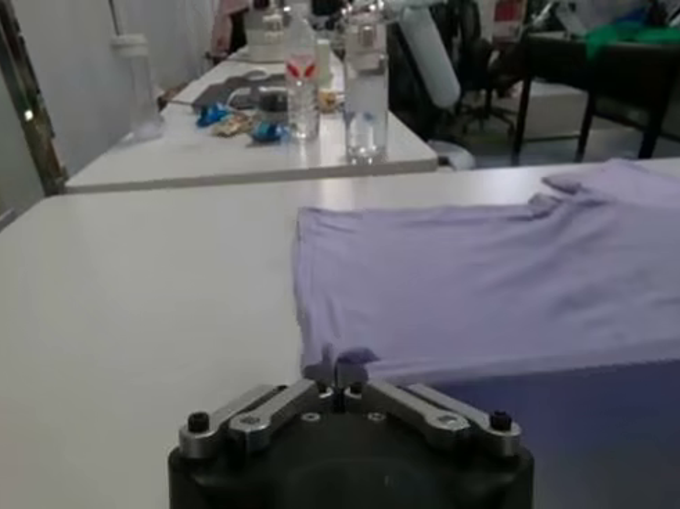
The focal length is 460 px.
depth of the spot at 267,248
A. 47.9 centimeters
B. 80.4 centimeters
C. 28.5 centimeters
A. 47.9 centimeters
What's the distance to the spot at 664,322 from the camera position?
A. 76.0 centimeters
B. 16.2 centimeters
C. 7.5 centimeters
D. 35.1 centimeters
D. 35.1 centimeters
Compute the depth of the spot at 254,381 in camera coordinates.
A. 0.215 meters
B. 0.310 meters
B. 0.310 meters
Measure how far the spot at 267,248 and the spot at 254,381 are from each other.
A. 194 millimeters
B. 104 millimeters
A. 194 millimeters
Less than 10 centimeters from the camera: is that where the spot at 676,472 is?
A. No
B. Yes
A. No
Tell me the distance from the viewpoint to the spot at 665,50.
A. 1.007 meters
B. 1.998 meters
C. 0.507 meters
B. 1.998 meters
